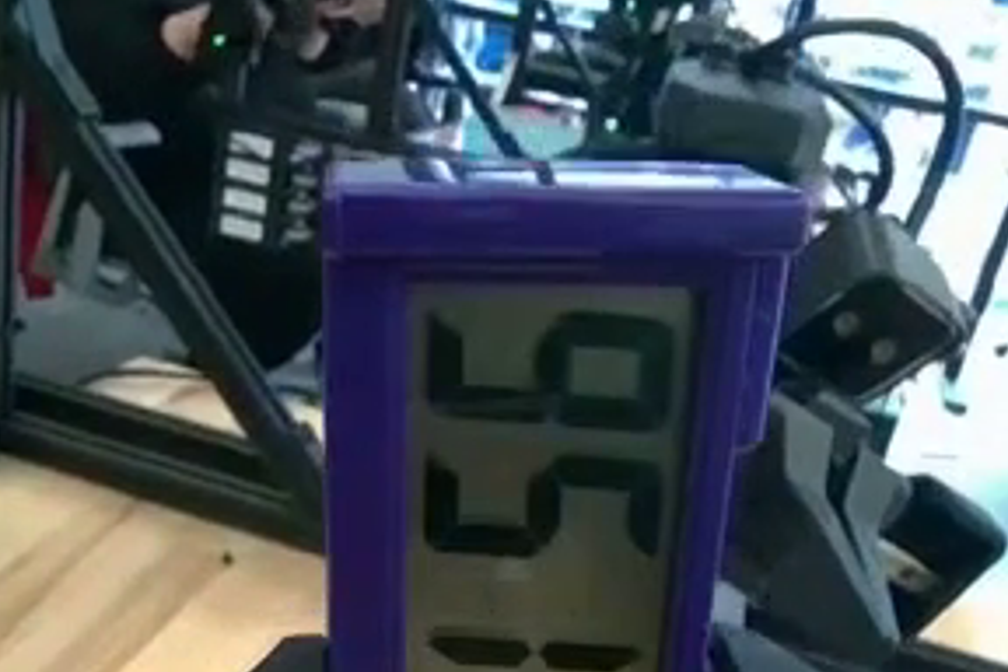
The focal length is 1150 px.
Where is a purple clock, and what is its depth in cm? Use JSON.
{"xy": [554, 295], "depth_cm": 8.4}
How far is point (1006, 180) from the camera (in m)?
3.762
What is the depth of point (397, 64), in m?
1.715
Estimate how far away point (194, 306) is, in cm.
58.6
